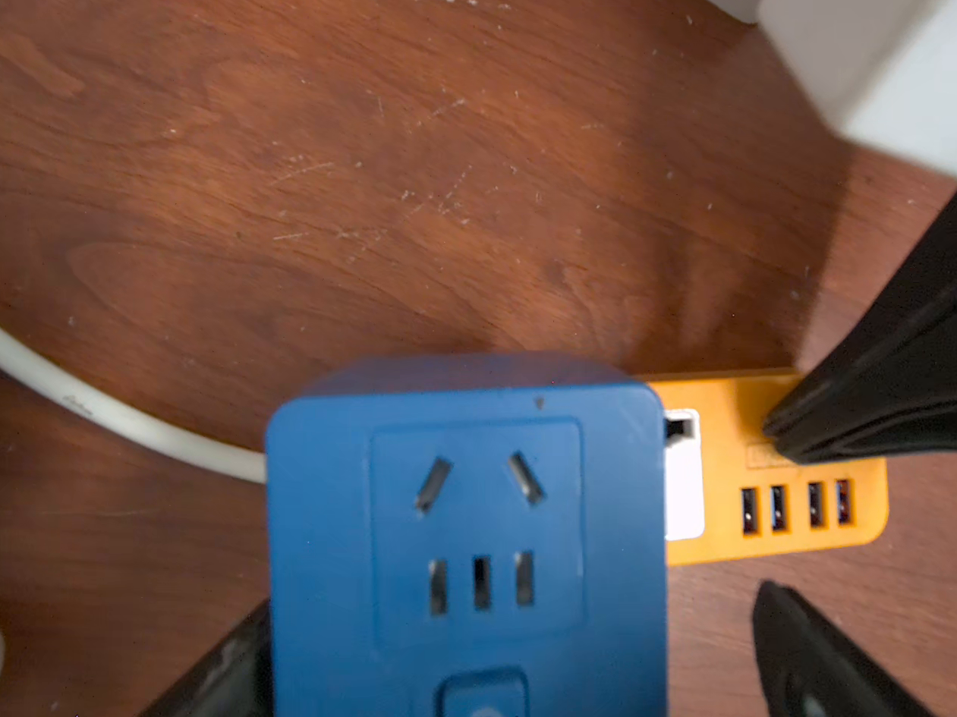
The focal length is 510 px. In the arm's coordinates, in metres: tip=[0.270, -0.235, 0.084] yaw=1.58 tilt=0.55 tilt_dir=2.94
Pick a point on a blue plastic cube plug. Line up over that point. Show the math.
Blue plastic cube plug: at (467, 560)
Spot straight below the gripper: (536, 602)
Offset right in the picture ≈ -0.013 m
Offset up in the picture ≈ 0.014 m
Picture right, in the arm's axes = (cos(yaw), sin(yaw)) = (cos(1.58), sin(1.58)) = (-0.009, 1.000)
Picture up, in the arm's axes = (-sin(yaw), cos(yaw)) = (-1.000, -0.009)
Move = offset right × picture right + offset up × picture up = -0.013 × (-0.009, 1.000) + 0.014 × (-1.000, -0.009) = (-0.014, -0.013) m
New position = tip + move = (0.270, -0.235) + (-0.014, -0.013) = (0.256, -0.248) m
Length of the move = √((-0.014)² + (-0.013)²) = 0.019 m
Already lined up (within 0.02 m)? 0.019 < 0.02, so yes
